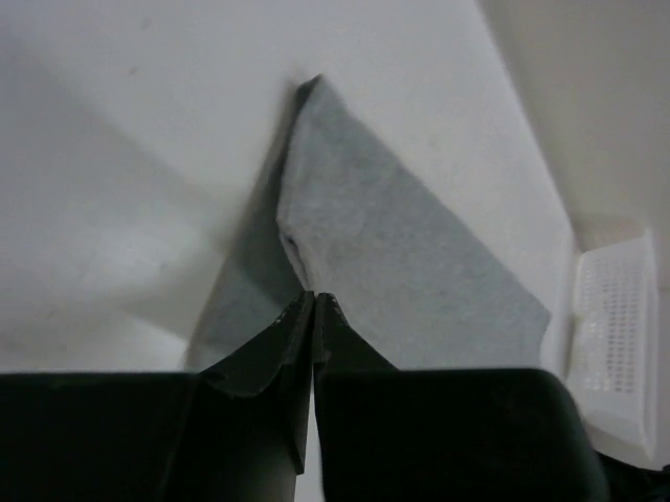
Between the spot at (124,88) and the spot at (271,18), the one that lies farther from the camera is the spot at (271,18).
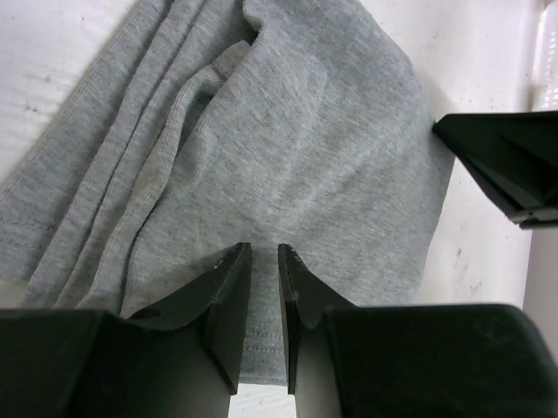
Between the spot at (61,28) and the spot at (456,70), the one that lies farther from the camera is the spot at (456,70).
